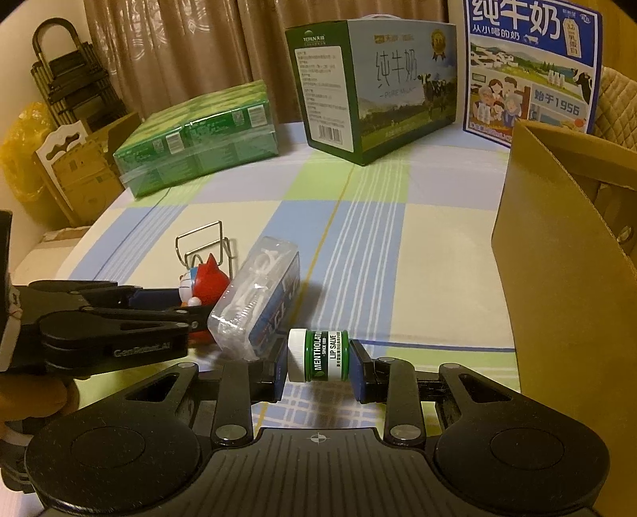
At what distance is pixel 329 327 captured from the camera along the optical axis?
0.226 meters

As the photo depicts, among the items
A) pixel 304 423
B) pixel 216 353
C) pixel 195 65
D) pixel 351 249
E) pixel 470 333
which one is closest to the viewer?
pixel 304 423

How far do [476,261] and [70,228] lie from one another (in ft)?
5.084

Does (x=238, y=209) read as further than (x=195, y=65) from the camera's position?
No

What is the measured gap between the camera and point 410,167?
0.373 metres

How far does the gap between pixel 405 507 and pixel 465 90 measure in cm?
55.1

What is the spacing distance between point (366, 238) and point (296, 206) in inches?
3.97

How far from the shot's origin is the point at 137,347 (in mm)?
128

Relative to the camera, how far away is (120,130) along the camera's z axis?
0.832m

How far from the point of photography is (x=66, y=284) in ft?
0.544

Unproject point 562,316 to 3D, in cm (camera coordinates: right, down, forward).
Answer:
(12.9, 2.2, 11.8)

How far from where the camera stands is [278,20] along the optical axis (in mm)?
925

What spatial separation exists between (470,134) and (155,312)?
533mm

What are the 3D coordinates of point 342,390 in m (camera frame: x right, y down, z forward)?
(0.016, 0.078, 0.191)

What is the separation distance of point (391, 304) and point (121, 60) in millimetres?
1973

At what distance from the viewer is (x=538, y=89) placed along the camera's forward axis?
0.927ft

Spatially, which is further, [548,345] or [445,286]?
[445,286]

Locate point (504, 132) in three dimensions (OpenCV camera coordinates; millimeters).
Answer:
(308, -236, 381)

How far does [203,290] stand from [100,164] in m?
1.040

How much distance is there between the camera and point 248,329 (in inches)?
6.88

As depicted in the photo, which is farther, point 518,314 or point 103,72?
point 103,72

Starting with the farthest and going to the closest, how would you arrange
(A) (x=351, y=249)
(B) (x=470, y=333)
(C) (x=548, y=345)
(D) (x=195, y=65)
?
(D) (x=195, y=65)
(A) (x=351, y=249)
(B) (x=470, y=333)
(C) (x=548, y=345)

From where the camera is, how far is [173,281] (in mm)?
288
